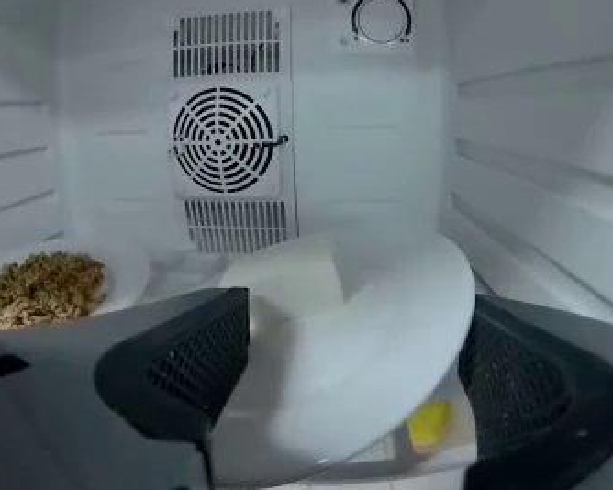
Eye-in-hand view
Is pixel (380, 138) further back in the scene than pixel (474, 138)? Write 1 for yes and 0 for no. 1
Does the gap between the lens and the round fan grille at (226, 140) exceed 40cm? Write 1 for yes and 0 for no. 0
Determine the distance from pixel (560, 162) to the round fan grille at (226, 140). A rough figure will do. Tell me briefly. Estimated: 20cm.
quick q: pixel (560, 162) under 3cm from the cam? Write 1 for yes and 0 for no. 0
